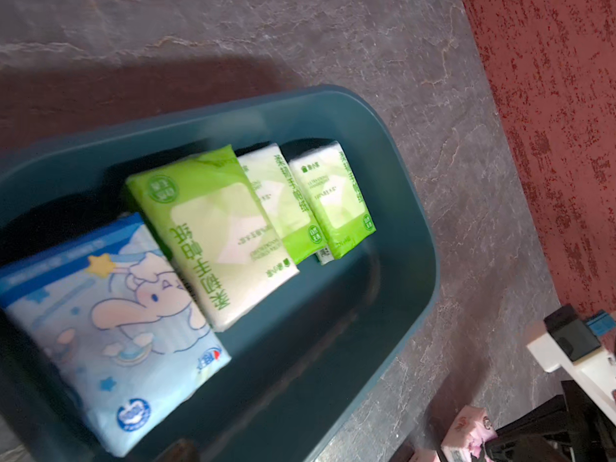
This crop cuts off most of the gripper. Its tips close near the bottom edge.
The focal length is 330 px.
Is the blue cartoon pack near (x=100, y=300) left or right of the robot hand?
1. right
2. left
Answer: 2.
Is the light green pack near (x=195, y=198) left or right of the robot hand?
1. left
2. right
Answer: 1.
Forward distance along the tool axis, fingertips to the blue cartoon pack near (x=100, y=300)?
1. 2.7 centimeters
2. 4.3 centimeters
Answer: 2.
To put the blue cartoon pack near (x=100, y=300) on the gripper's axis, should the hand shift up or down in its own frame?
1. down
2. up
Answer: 2.
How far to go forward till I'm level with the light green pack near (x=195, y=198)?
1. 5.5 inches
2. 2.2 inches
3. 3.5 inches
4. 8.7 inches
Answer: 3.
